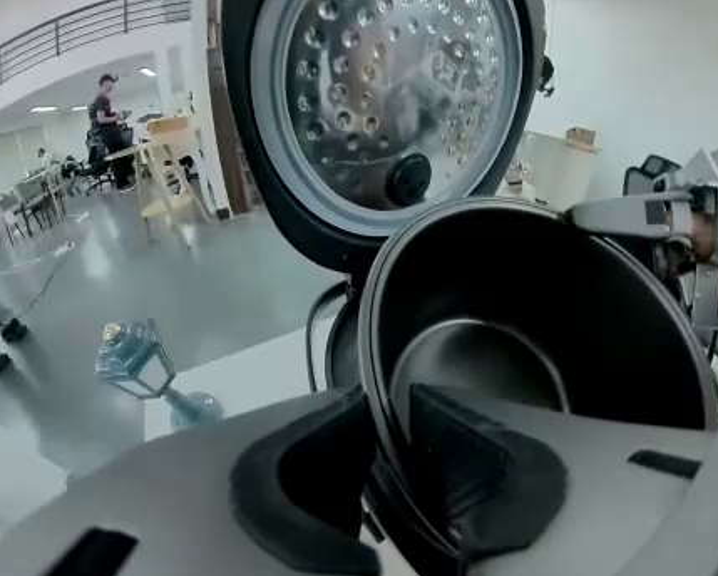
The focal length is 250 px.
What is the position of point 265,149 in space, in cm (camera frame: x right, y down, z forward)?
(-5.1, -7.1, 11.8)

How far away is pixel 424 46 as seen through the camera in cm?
11.9

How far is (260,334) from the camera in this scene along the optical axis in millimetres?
1160

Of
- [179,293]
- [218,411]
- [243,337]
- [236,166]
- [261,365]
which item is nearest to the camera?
[218,411]

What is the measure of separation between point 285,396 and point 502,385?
0.936ft

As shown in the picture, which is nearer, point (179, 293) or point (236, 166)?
point (179, 293)

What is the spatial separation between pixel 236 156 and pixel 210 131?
11.26 inches

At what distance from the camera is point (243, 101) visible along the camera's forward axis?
0.315ft

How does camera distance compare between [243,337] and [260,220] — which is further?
[260,220]

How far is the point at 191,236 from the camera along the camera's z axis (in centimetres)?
181.2

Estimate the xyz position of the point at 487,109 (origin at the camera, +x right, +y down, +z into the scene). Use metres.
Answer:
(0.113, -0.159, 0.174)

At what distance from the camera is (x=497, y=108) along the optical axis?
0.175 meters

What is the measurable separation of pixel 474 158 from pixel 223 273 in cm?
158.3

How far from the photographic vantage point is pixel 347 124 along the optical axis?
5.50 inches

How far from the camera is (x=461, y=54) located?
5.13 inches

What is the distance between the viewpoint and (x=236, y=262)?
5.090 ft

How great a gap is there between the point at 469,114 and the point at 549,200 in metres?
2.233

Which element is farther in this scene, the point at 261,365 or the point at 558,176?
the point at 558,176

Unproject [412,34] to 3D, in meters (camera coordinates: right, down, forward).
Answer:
(0.030, -0.160, 0.111)

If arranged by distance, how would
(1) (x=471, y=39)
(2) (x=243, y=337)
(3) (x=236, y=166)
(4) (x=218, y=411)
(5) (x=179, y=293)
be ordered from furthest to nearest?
1. (3) (x=236, y=166)
2. (5) (x=179, y=293)
3. (2) (x=243, y=337)
4. (4) (x=218, y=411)
5. (1) (x=471, y=39)

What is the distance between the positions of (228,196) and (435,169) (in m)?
2.170

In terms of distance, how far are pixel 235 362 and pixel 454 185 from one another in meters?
0.401

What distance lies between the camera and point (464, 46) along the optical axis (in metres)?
0.126
